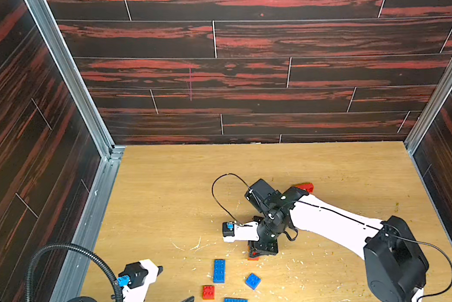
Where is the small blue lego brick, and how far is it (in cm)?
(253, 280), 88.4 cm
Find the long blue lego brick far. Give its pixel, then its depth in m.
(218, 274), 0.895 m
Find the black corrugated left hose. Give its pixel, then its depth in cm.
(37, 253), 48.5 cm
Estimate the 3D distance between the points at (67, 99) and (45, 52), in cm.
14.9
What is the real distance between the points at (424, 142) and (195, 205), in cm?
88.2
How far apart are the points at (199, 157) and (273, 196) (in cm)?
53.5
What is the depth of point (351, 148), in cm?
123.3
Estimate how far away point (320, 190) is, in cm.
110.1
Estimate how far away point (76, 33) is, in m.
0.91
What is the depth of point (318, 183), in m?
1.12
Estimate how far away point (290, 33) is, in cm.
89.4
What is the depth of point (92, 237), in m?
1.01
